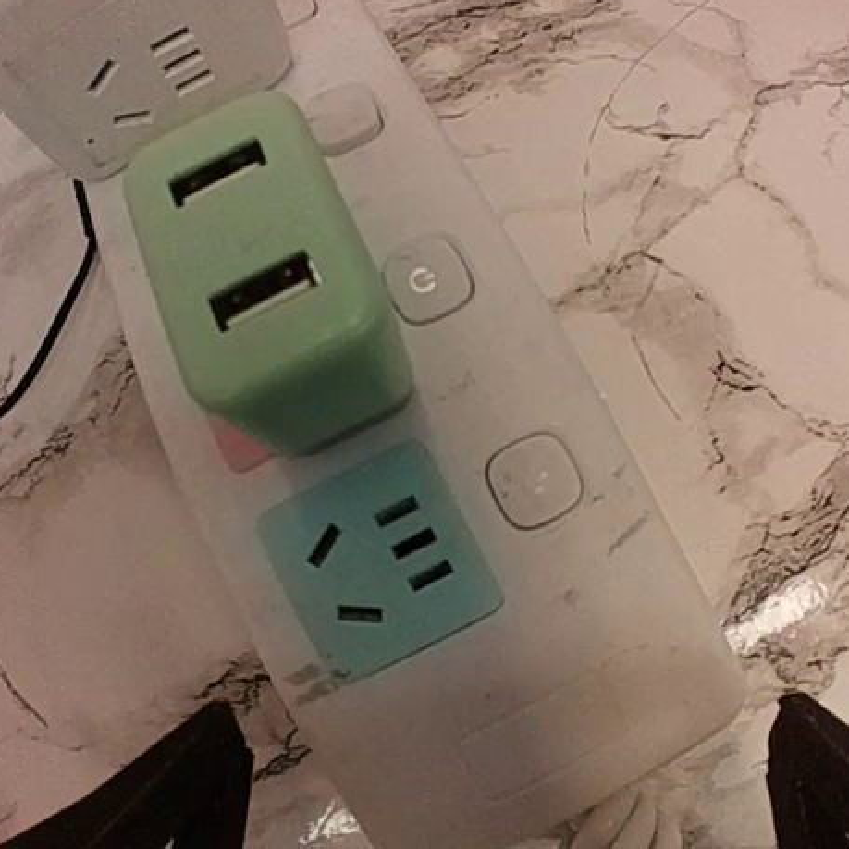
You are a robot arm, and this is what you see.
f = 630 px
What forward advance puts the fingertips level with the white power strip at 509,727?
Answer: 0.3 in.
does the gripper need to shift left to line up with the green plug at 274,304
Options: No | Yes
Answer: Yes
